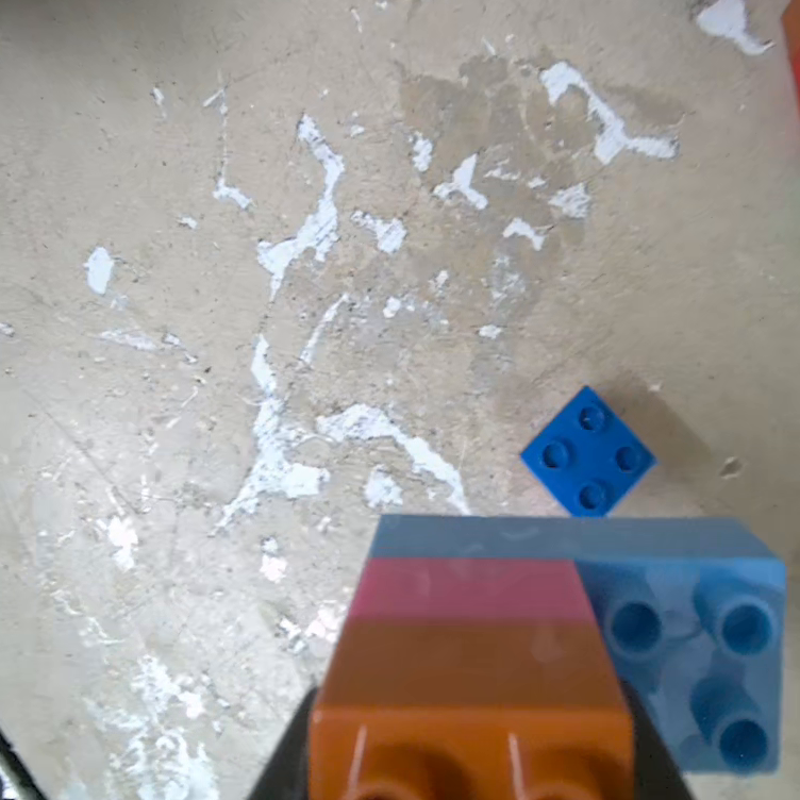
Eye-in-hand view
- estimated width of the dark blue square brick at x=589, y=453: 0.032 meters
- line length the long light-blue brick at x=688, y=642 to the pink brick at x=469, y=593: 0.037 meters
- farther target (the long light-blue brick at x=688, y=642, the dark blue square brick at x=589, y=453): the dark blue square brick
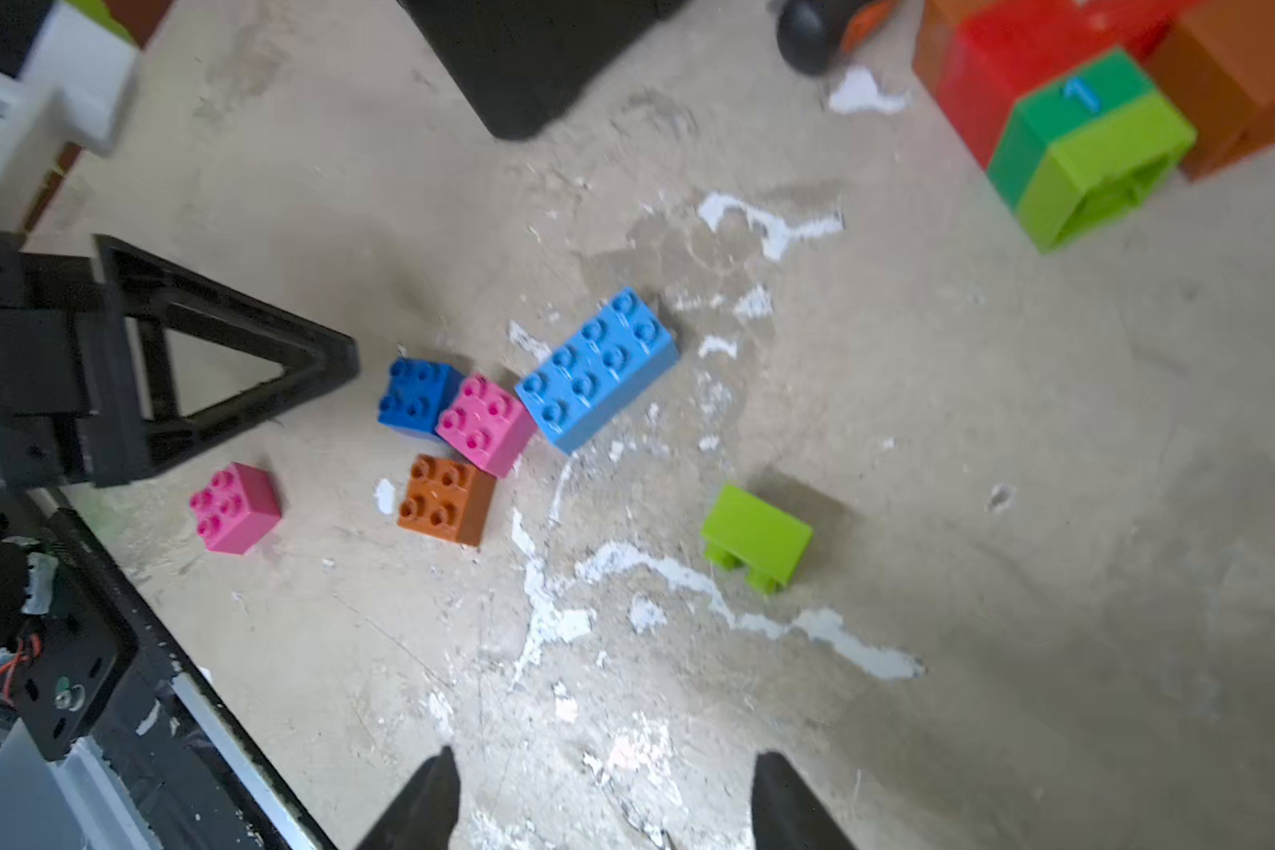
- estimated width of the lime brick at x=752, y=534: 0.022 meters
